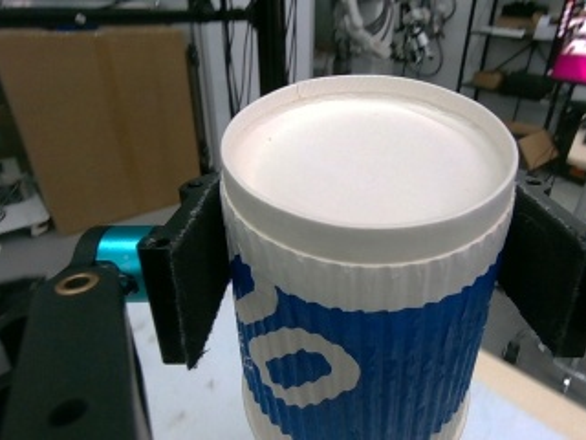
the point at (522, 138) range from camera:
2.4 meters
